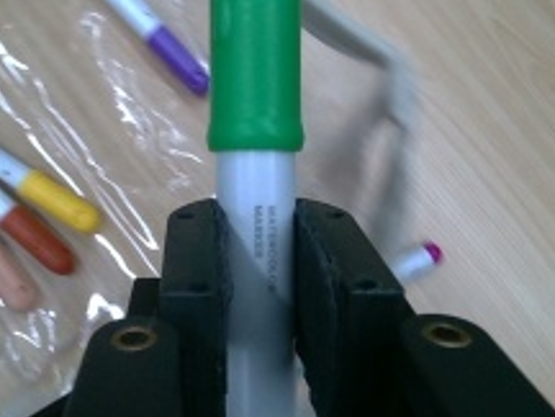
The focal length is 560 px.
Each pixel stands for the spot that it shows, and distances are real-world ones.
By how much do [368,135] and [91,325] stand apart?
201mm

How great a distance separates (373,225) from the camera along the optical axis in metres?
0.35

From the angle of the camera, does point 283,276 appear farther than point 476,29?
No

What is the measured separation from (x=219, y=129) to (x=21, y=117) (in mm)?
254

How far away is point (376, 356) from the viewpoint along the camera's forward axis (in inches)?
3.11

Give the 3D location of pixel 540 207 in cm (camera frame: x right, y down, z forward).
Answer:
(16.2, -0.1, 37.0)

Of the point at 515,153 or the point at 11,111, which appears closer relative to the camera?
the point at 11,111

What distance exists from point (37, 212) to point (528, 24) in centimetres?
33.7

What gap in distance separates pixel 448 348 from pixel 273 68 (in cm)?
5.6

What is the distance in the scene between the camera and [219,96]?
0.11 metres

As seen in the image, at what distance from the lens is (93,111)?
12.69 inches

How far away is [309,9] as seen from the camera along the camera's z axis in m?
0.36

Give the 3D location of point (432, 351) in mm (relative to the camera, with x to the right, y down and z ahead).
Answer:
(19, 18, 71)

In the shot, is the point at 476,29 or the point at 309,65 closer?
the point at 309,65

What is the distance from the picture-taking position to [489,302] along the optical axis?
1.155 feet

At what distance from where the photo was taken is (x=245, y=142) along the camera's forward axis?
10.1 centimetres

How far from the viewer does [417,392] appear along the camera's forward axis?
0.225 feet

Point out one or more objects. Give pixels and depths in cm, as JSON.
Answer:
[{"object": "pouch", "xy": [88, 63], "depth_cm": 32.6}, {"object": "green-capped marker", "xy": [255, 52], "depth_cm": 10.1}]
